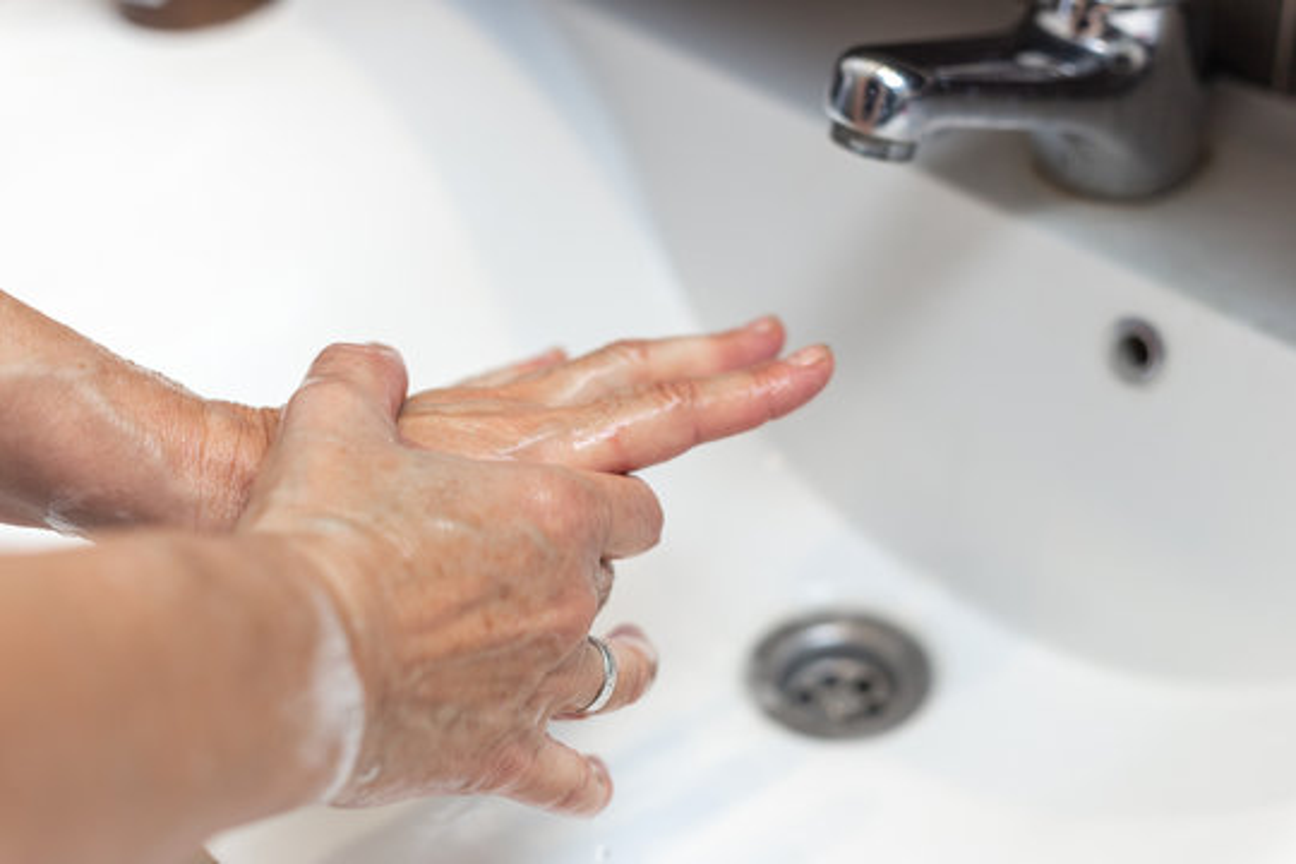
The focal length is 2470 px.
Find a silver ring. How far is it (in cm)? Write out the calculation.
Pixel: (606, 678)
Edges: (598, 711), (606, 644)
Span in pixels = √((606 - 598)² + (711 - 644)²) = 67 px
Physical span ≈ 1.9 cm
Depth = focal length · physical span / span in pixels = 2470 · 1.9 / 67 = 70.0 cm
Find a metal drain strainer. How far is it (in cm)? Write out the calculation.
Pixel: (838, 675)
Edges: (750, 673), (930, 678)
Span in pixels = √((930 - 750)² + (678 - 673)²) = 180 px
Physical span ≈ 6.3 cm
Depth = focal length · physical span / span in pixels = 2470 · 6.3 / 180 = 86.5 cm
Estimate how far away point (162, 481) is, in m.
0.716
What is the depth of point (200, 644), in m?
0.543
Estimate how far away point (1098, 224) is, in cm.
82.3
